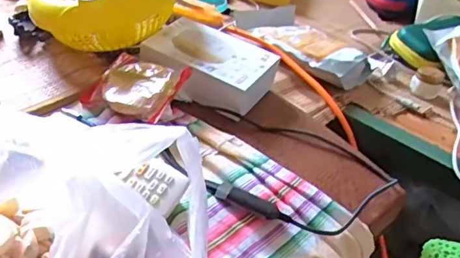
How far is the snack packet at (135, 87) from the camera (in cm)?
51.7
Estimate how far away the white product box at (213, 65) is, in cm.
56.0
